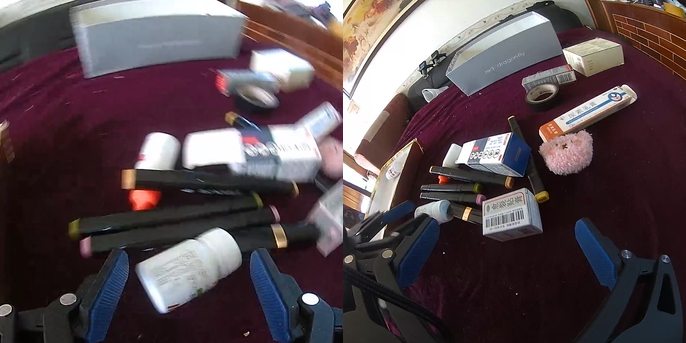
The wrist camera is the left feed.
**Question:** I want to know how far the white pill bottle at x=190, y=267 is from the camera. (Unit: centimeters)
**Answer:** 11.9 cm.

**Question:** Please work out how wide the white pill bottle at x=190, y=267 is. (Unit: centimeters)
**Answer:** 3.2 cm.

